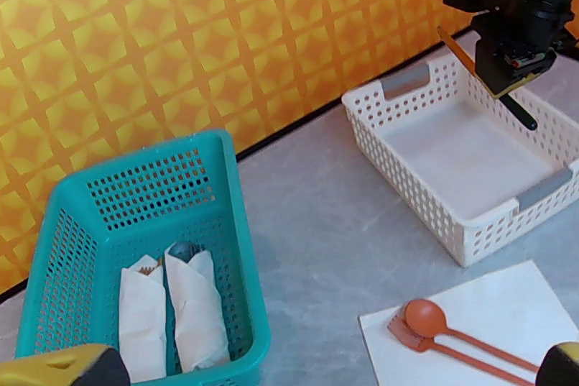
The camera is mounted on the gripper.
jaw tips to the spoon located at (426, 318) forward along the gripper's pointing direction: 23.7 cm.
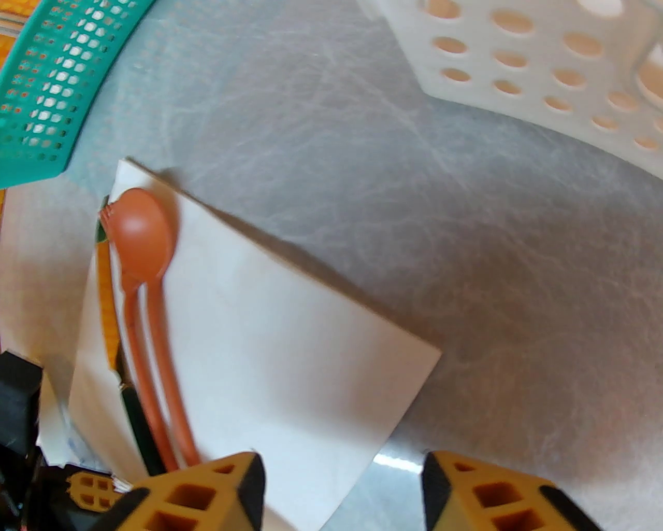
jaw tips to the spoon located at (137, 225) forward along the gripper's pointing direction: 7.6 cm.
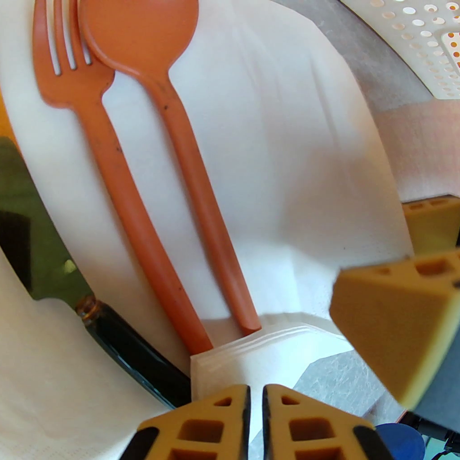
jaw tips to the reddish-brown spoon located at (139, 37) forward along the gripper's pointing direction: 2.3 cm.
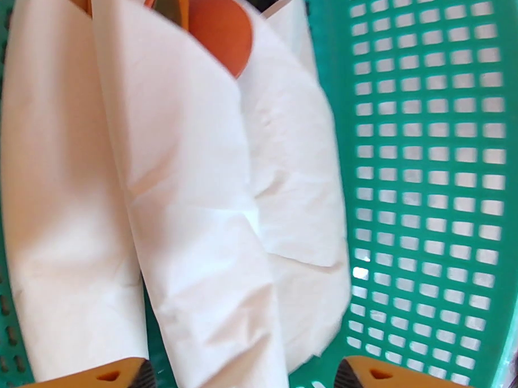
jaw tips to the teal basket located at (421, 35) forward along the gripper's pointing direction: 9.7 cm.
